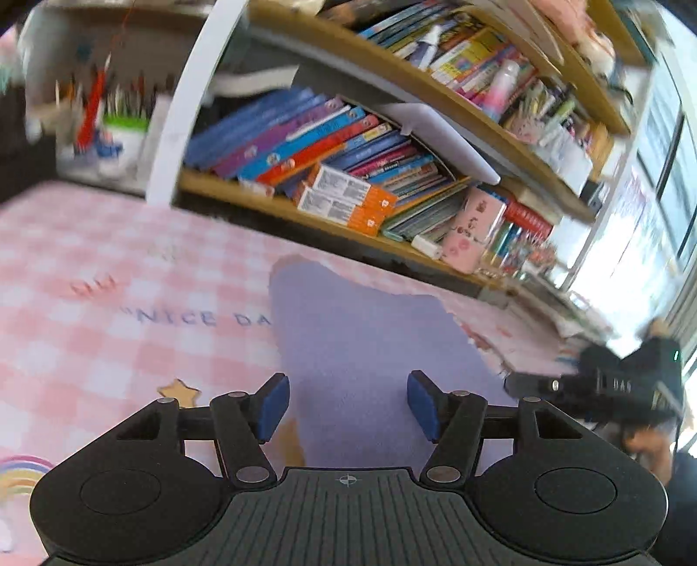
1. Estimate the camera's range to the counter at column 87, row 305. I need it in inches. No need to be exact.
7 inches.
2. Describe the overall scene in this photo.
A black gripper reaches toward a pale purple cloth lying on a patterned table. Behind it are shelves full of books, stationery and other small items. Another dark device is at the right, near a person's hand, with bright windows beyond.
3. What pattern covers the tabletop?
It has a pink and white checked pattern.
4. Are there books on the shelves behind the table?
Yes, there are many.
